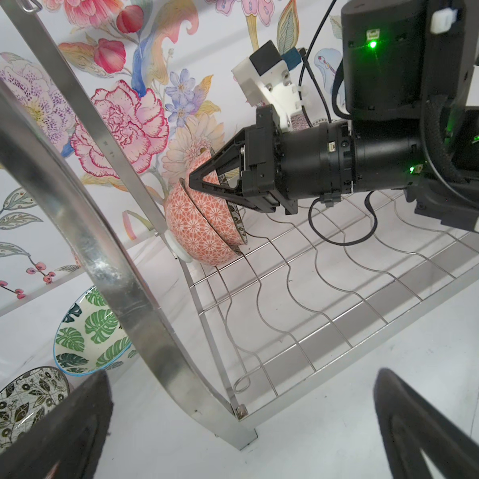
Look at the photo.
Which horizontal and vertical shift centers the end effector on the black-white floral bowl at <8, 410>?
A. right by 25.5 centimeters and down by 20.4 centimeters B. left by 25.5 centimeters and up by 20.4 centimeters C. left by 25.5 centimeters and down by 20.4 centimeters D. right by 25.5 centimeters and up by 20.4 centimeters
Answer: C. left by 25.5 centimeters and down by 20.4 centimeters
Is the green leaf bowl at <90, 332> within a radius of 79 centimeters around the gripper fingertips?
A. No B. Yes
Answer: B. Yes
How far does the hand need to go straight ahead to be even with the black-white floral bowl at <8, 410>?
A. 2.7 centimeters B. 11.7 centimeters C. 5.6 centimeters
Answer: B. 11.7 centimeters
